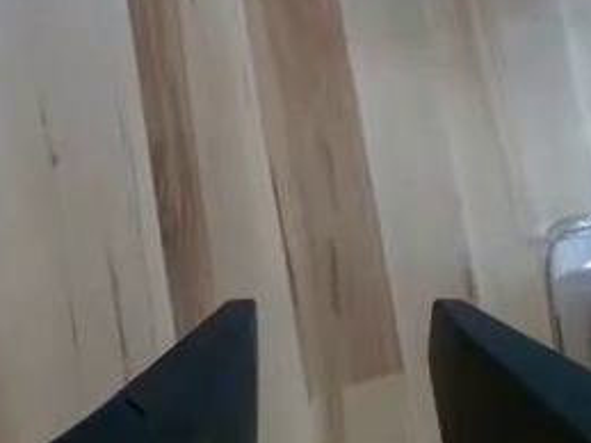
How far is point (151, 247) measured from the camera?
0.235 m

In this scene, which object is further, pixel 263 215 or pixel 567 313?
pixel 567 313

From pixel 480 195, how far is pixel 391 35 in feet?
0.252

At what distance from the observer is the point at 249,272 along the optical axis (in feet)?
0.826

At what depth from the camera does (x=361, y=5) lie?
29.6 centimetres

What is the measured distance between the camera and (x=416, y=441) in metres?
0.276

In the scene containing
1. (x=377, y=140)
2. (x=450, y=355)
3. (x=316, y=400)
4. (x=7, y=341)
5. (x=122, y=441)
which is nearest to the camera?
(x=122, y=441)

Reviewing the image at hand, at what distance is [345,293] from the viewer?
270mm

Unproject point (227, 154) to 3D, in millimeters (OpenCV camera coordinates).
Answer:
(-24, -23, 254)

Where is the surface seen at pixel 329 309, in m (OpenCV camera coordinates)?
(0.012, 0.031, 0.266)

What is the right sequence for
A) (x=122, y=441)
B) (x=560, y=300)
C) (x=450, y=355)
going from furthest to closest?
(x=560, y=300)
(x=450, y=355)
(x=122, y=441)

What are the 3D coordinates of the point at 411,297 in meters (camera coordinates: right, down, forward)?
(0.045, 0.029, 0.286)

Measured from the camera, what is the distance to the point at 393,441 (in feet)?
0.888

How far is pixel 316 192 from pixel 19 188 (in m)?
0.104

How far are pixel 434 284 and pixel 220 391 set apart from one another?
0.227 m

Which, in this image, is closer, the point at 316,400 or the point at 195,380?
the point at 195,380

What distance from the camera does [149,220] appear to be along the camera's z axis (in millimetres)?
236

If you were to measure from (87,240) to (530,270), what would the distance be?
19.2cm

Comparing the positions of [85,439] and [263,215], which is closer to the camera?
[85,439]

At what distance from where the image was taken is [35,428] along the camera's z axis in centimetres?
20.9

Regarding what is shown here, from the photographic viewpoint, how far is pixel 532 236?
1.068 feet

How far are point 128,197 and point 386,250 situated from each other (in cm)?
10.3

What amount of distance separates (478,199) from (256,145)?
10.6 cm
